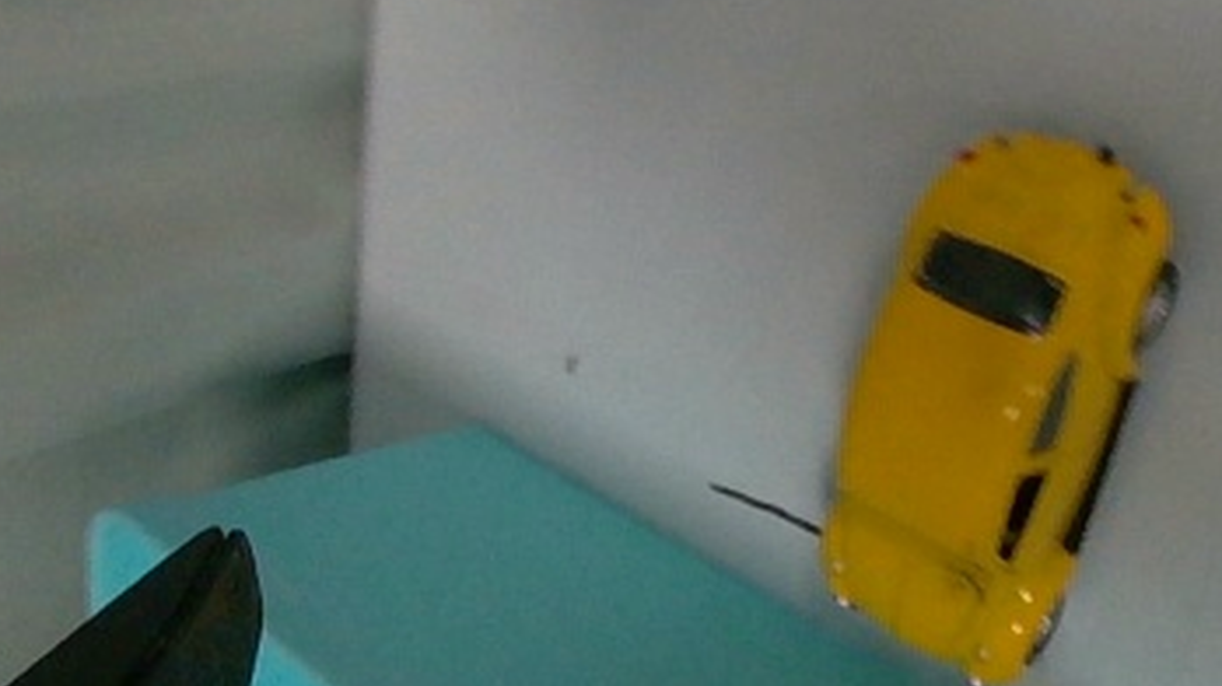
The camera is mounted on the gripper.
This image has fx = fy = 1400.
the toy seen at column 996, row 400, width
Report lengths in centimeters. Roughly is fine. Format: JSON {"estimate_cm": 5}
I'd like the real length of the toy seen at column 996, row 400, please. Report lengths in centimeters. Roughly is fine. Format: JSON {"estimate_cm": 10}
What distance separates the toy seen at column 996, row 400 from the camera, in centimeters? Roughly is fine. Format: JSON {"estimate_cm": 24}
